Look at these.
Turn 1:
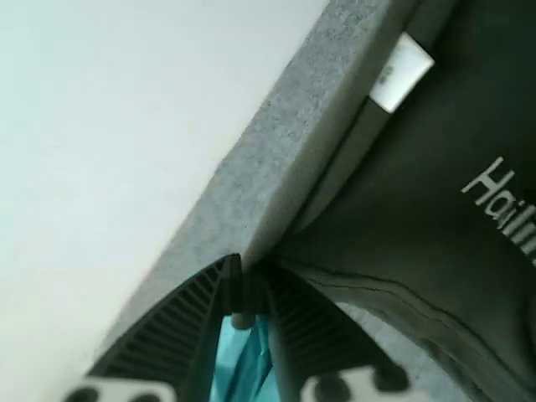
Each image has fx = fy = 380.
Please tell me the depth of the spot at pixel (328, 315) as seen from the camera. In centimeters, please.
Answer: 10.1 centimeters
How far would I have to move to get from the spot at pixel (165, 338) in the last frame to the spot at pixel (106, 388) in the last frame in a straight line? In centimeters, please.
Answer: 2.1 centimeters
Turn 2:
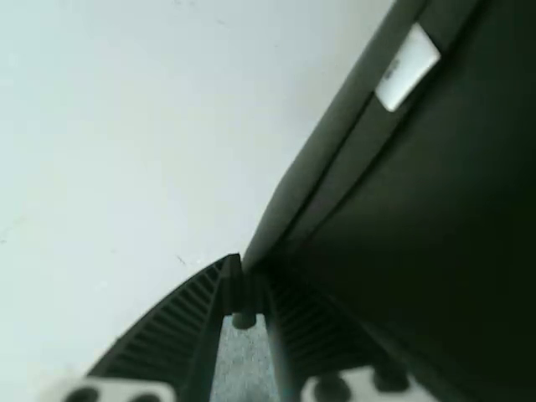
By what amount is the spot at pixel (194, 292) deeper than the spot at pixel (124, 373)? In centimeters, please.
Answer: 2.9 centimeters
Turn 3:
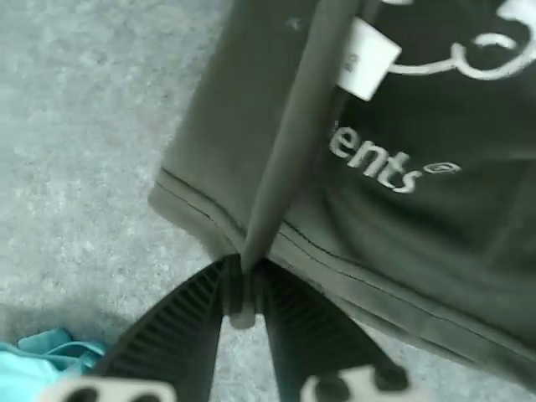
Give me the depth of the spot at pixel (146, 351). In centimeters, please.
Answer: 8.8 centimeters
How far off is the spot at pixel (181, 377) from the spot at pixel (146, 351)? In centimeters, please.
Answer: 1.2 centimeters
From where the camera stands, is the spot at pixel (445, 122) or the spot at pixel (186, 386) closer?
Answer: the spot at pixel (186, 386)
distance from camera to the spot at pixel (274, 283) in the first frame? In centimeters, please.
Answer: 11.8 centimeters
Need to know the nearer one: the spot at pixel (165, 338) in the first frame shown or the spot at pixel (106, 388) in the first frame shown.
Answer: the spot at pixel (106, 388) in the first frame shown
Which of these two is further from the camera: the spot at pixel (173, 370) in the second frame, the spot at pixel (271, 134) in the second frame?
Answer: the spot at pixel (271, 134) in the second frame
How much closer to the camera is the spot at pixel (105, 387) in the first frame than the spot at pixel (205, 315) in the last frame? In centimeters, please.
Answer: 2.8 centimeters
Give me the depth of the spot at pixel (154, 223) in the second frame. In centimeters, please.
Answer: 29.1 centimeters
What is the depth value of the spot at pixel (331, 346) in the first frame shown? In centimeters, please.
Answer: 9.0 centimeters
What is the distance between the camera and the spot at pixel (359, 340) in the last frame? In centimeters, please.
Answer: 9.1 centimeters
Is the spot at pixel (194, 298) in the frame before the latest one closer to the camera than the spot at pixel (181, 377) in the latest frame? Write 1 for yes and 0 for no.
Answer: 0
